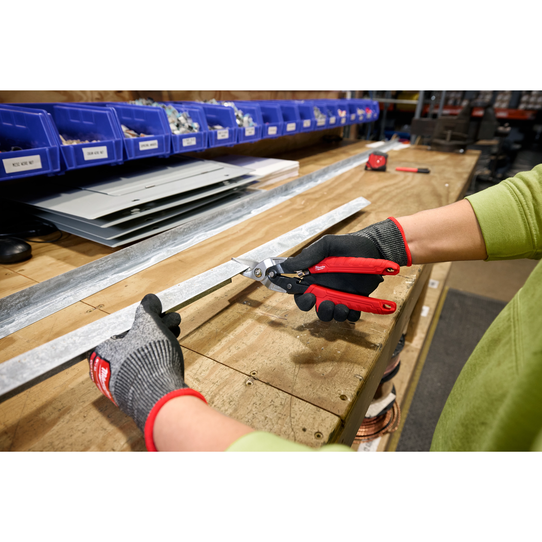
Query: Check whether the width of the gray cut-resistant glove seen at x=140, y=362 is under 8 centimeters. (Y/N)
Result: N.
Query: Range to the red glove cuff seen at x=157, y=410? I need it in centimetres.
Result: 46.9 centimeters.
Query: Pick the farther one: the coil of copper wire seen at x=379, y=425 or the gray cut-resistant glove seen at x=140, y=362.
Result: The coil of copper wire.
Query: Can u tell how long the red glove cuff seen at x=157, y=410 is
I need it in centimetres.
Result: 8.1 centimeters.
